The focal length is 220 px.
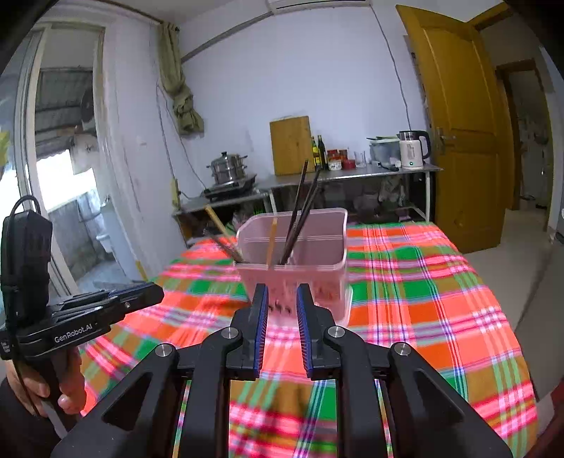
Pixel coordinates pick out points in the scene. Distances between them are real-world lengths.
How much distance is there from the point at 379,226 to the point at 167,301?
0.560m

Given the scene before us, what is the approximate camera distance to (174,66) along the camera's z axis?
3.848 feet

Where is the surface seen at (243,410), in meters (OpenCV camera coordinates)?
(-0.042, 0.197, 0.185)

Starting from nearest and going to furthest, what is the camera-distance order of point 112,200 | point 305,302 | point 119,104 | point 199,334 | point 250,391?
point 305,302 → point 250,391 → point 199,334 → point 119,104 → point 112,200

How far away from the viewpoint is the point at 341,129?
1.464 meters

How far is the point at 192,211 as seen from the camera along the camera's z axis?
4.660 feet

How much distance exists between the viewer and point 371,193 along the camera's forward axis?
1517 millimetres

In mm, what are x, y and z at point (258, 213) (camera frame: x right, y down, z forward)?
(-140, -150, 1411)

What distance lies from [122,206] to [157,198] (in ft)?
0.872

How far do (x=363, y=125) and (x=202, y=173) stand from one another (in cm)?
140.9

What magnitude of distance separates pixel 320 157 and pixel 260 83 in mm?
788

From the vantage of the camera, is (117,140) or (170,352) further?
(117,140)

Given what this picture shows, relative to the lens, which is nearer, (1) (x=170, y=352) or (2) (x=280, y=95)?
(1) (x=170, y=352)

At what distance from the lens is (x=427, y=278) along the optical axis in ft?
1.005

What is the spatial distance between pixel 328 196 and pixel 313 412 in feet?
4.999

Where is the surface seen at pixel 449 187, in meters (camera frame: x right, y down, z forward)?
(1.157, -0.336, 1.122)

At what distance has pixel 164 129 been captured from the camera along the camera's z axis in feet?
4.292

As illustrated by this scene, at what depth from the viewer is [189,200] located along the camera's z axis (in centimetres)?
161.8

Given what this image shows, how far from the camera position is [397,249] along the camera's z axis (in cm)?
40.5

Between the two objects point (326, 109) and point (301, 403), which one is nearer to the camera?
point (301, 403)

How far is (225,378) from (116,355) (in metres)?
0.387

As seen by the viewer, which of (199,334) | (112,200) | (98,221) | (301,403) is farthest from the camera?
(98,221)

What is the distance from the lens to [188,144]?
1692mm
